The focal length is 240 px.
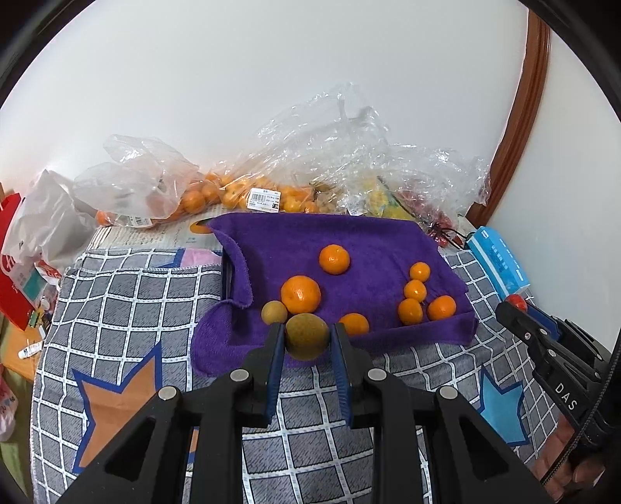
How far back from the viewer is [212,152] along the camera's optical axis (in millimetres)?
384

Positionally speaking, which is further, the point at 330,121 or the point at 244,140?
the point at 244,140

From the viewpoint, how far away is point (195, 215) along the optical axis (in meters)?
0.37

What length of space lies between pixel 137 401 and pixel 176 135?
1.387 ft

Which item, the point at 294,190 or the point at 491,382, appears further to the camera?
the point at 294,190

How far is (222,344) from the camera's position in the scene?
0.19 m

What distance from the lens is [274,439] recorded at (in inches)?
6.76

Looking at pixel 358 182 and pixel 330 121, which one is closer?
pixel 330 121

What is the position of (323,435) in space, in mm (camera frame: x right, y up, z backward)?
(16, -155, -182)

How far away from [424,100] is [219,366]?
581 mm

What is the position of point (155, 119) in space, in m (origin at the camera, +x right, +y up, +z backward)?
(-0.274, 0.273, -0.303)

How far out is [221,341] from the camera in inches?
7.68

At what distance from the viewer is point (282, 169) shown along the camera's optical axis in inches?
14.94

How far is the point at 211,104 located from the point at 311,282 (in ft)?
1.16

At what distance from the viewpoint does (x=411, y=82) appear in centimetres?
33.5

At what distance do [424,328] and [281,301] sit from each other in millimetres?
172

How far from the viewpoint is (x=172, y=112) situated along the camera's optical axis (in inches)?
12.07
